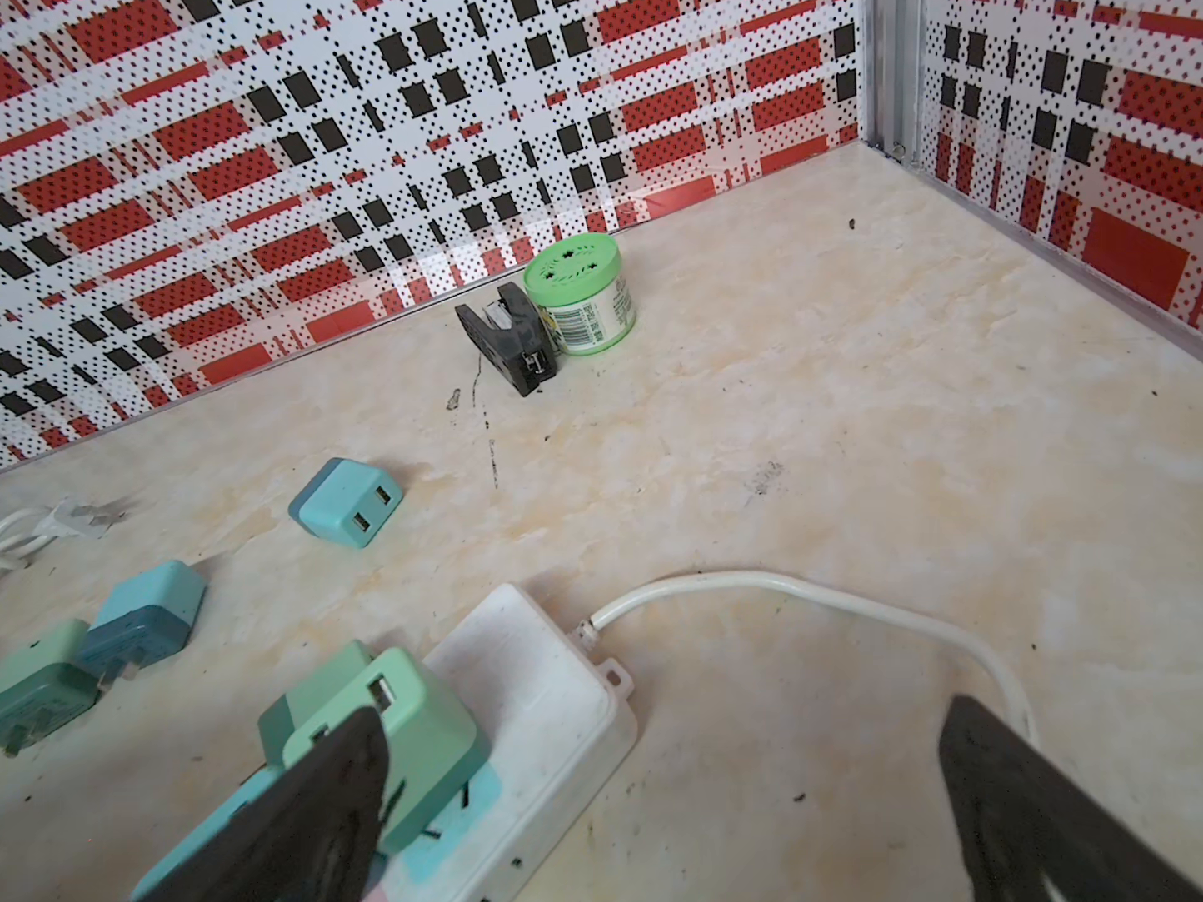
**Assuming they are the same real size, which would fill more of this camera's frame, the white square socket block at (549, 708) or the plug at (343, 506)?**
the white square socket block

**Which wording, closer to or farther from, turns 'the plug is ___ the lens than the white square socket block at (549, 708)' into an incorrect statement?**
closer to

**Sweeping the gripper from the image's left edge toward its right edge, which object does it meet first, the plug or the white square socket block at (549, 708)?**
the plug

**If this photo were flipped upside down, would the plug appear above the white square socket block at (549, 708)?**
no

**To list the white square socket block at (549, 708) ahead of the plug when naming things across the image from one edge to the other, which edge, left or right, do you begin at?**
right

